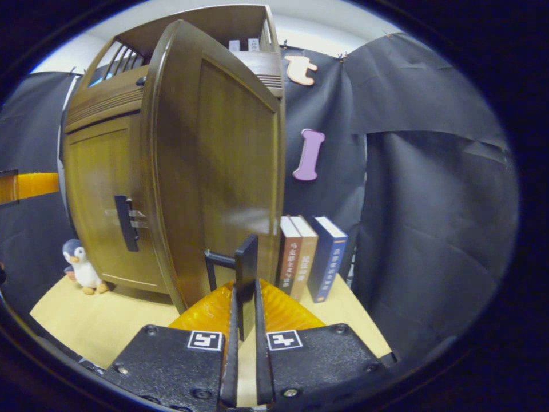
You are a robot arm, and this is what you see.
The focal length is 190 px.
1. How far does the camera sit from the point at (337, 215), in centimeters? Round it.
106
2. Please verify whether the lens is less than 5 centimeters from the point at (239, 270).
no
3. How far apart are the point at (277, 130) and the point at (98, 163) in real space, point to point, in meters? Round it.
0.40
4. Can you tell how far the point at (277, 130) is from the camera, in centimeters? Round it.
31
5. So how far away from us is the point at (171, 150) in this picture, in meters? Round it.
0.11
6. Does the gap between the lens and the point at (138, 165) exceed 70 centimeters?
no
